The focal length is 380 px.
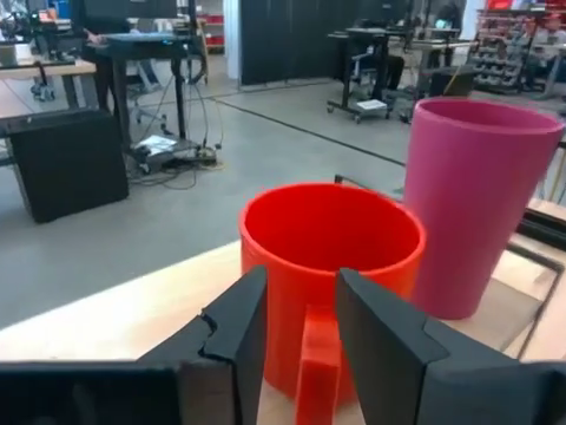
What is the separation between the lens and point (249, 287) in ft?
0.29

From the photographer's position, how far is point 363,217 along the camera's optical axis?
22.3 cm

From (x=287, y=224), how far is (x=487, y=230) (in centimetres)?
11.2

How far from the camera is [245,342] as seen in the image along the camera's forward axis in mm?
66

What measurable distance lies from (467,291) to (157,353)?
0.23 metres

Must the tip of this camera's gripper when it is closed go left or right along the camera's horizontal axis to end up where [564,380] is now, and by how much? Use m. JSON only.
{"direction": "right", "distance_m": 0.020}

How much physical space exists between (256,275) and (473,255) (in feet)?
0.58

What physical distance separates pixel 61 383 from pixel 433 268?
23.8 centimetres

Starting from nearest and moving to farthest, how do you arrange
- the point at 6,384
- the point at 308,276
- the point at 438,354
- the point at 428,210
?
the point at 6,384 → the point at 438,354 → the point at 308,276 → the point at 428,210

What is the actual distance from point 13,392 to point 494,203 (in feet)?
0.73

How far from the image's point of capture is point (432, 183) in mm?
218

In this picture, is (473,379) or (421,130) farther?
(421,130)

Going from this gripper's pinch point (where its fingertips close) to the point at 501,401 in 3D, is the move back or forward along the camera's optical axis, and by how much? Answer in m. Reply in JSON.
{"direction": "back", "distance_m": 0.067}

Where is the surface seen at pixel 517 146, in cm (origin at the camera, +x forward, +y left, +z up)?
(18.8, -11.3, 3.2)

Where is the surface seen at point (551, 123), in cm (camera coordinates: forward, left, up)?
(21.6, -14.8, 4.9)

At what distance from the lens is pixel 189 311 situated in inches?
10.16

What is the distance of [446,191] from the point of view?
21.5cm

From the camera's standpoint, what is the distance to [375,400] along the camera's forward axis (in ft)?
0.25

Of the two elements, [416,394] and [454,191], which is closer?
[416,394]

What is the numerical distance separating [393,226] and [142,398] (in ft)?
0.62

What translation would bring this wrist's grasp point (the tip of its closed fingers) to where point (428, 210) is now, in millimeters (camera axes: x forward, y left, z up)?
(117, -79, 21)

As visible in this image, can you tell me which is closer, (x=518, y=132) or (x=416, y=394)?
(x=416, y=394)

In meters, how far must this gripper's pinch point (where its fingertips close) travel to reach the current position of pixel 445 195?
0.14

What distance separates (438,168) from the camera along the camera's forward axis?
8.34 inches

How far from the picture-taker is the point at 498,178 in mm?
198

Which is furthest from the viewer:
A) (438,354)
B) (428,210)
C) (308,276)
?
(428,210)

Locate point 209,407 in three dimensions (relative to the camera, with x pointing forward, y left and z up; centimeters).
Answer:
(4.2, 0.8, -2.2)
